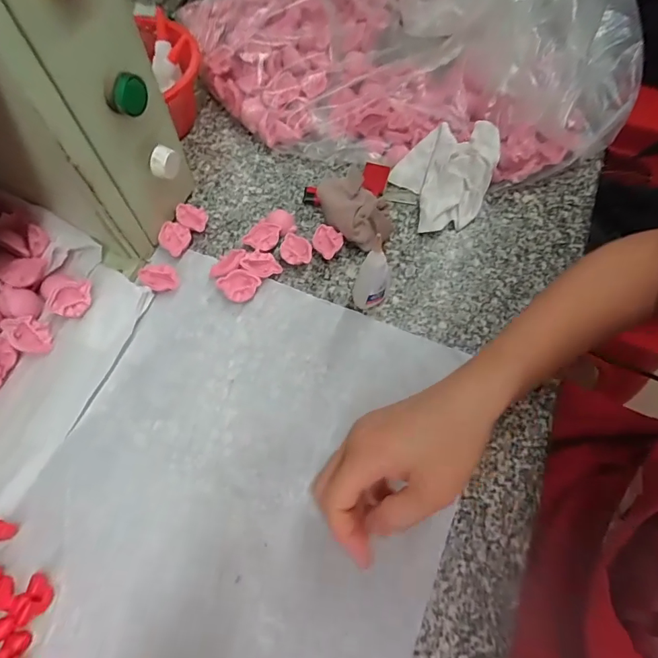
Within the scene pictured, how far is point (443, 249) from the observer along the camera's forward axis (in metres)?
0.434

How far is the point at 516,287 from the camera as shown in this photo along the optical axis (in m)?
0.415

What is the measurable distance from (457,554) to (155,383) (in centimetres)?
27.0

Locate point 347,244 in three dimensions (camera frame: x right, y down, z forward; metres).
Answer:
(0.018, -0.082, 0.430)

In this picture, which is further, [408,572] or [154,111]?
[154,111]

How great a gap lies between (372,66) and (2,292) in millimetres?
453

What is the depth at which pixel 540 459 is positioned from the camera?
0.346 metres

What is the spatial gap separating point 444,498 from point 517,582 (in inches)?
5.30

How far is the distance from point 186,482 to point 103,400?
9.9 cm

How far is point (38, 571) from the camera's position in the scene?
309 millimetres

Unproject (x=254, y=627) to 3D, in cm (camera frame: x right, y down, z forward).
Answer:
(-5.0, 20.1, 29.7)

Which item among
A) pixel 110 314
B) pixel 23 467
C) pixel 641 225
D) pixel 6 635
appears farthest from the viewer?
pixel 641 225

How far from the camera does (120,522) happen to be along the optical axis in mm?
321

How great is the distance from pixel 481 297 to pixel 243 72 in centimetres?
35.9

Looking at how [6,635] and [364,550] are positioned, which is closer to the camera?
[364,550]

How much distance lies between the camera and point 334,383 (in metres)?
0.373

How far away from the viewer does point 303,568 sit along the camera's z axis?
1.024 feet

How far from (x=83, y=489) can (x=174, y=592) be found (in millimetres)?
103

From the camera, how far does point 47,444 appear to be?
0.344 meters

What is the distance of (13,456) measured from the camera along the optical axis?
13.22 inches

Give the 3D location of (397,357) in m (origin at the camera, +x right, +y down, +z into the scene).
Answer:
(0.060, 0.025, 0.384)

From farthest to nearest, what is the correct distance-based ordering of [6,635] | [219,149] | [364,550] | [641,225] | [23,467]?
[641,225] > [219,149] > [23,467] > [6,635] > [364,550]

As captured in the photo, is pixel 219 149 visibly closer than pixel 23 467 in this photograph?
No
